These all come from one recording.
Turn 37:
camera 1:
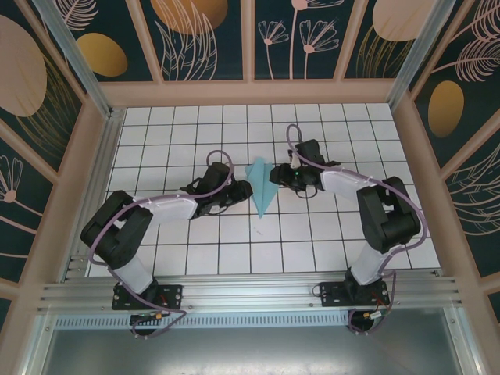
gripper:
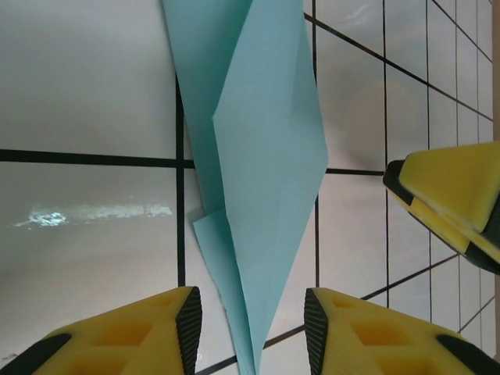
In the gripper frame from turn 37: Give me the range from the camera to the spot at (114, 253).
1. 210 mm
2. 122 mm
2.
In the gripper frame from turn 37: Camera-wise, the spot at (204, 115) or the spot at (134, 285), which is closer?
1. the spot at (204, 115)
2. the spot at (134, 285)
2.
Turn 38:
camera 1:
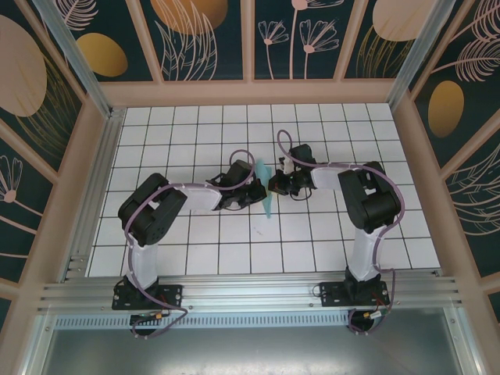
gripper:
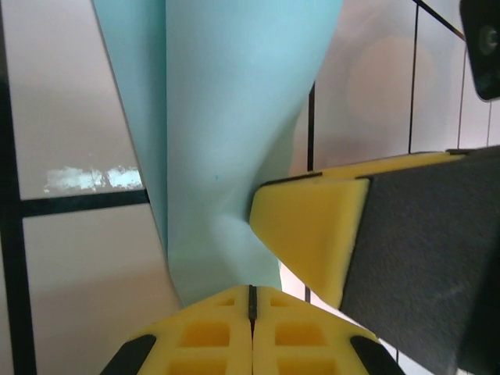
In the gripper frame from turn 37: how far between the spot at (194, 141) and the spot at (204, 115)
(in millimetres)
14 mm
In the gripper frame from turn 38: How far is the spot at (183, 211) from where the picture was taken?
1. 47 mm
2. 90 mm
2.
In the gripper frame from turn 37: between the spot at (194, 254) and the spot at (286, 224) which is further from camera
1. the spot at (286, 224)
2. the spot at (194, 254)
1.
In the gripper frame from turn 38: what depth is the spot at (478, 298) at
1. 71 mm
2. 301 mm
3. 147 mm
1.
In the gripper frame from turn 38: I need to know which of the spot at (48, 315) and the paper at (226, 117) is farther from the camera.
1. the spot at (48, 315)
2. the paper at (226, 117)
2.
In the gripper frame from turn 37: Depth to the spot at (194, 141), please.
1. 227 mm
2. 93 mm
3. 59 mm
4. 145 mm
4.
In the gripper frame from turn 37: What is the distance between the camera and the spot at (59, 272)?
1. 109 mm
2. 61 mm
1.
